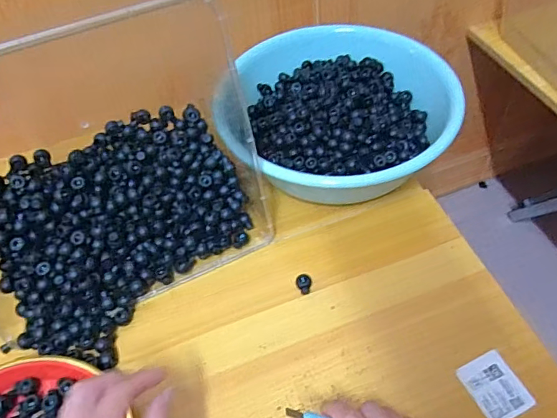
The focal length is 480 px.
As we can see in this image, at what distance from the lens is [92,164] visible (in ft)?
1.756

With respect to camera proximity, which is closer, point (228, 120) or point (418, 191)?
point (228, 120)

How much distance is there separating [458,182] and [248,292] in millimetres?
812

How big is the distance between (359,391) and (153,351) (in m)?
0.212

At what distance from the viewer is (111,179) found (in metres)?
0.540

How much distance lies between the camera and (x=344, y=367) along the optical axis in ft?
1.568

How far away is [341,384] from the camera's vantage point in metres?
0.468

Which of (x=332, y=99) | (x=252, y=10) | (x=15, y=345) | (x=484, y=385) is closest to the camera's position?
(x=484, y=385)

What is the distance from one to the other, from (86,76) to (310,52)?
11.91 inches

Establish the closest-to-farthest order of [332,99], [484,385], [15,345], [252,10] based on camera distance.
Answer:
[484,385] → [15,345] → [332,99] → [252,10]

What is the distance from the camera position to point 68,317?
51.0 centimetres

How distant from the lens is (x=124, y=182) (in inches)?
21.42

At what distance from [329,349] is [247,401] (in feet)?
0.314

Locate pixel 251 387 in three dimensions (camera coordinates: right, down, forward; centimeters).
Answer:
(-2.6, 17.3, 47.3)

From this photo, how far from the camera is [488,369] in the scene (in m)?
0.461

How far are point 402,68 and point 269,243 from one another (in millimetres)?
300

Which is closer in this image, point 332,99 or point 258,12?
point 332,99

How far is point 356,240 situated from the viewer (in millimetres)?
549

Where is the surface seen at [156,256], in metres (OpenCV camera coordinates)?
(-0.135, 0.052, 0.537)

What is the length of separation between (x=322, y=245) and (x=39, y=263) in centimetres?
30.3

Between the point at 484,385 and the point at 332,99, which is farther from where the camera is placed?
the point at 332,99

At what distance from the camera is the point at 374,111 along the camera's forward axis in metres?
0.589

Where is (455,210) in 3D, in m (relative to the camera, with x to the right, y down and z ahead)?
(0.455, 0.003, 1.216)
